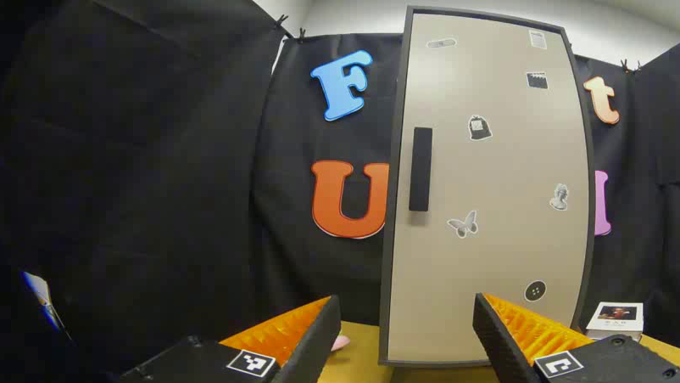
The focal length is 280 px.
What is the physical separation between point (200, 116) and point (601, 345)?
101.7 cm

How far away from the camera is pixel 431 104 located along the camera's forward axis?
1.404 ft

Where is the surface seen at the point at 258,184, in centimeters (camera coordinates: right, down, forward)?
(-31.7, -2.6, 101.1)

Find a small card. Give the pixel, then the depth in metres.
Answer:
(617, 318), 0.296 metres

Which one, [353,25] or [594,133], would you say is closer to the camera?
[594,133]

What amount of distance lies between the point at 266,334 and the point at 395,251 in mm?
337

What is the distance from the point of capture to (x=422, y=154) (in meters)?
0.416

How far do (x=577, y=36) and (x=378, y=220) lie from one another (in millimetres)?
1502

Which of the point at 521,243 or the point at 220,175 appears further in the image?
the point at 220,175

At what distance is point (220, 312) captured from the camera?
84.7cm

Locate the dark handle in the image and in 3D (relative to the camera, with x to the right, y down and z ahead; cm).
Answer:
(420, 169), at (12.6, -4.0, 41.4)

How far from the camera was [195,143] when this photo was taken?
81.0cm

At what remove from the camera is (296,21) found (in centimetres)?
163.7

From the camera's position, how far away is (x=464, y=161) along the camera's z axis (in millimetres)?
402

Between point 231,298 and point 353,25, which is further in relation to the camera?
point 353,25

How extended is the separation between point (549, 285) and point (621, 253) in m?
0.818

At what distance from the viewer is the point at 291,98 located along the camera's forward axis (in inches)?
41.49

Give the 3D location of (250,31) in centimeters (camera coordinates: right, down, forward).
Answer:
(-41.9, -70.2, 88.9)

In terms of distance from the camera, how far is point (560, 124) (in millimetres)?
355
